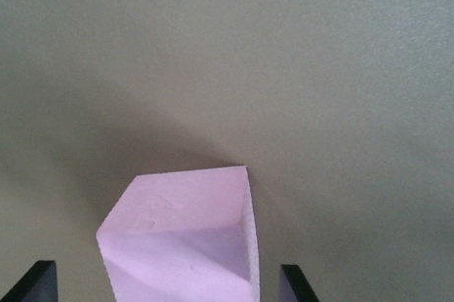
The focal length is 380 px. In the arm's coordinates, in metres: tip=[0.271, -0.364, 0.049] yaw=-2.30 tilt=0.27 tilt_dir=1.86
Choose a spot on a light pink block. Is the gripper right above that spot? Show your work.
Light pink block: pixel (177, 238)
Where the gripper would land: (168, 283)
Error right in the image: about 0.005 m
Error up in the image: about 0.023 m
Image right, in the arm's axes = (cos(yaw), sin(yaw)) = (cos(-2.30), sin(-2.30)) = (-0.666, -0.746)
Image up, in the arm's axes = (-sin(yaw), cos(yaw)) = (0.746, -0.666)
Move = error right * image right + error up * image up = 0.005 * (-0.666, -0.746) + 0.023 * (0.746, -0.666) = (0.014, -0.019) m
Goal = tip + move = (0.271, -0.364) + (0.014, -0.019) = (0.285, -0.383) m
Length of the move = sqrt(0.014^2 + (-0.019)^2) = 0.024 m
Lined up (within 0.02 m)? 0.024 >= 0.02, so no
